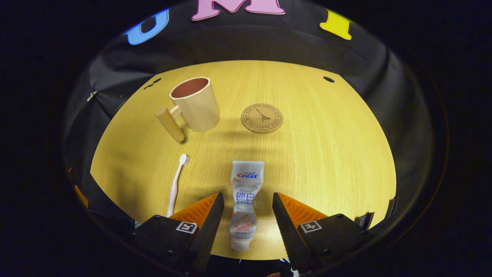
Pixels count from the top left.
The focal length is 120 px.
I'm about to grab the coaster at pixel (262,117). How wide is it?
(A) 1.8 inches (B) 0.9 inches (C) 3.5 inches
C
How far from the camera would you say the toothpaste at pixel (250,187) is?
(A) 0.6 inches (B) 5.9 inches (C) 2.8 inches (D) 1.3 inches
B
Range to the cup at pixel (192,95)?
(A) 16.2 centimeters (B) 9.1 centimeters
A
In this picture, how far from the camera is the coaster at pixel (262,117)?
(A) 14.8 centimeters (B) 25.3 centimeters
B
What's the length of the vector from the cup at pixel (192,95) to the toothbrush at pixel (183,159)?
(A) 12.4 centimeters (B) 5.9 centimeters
A
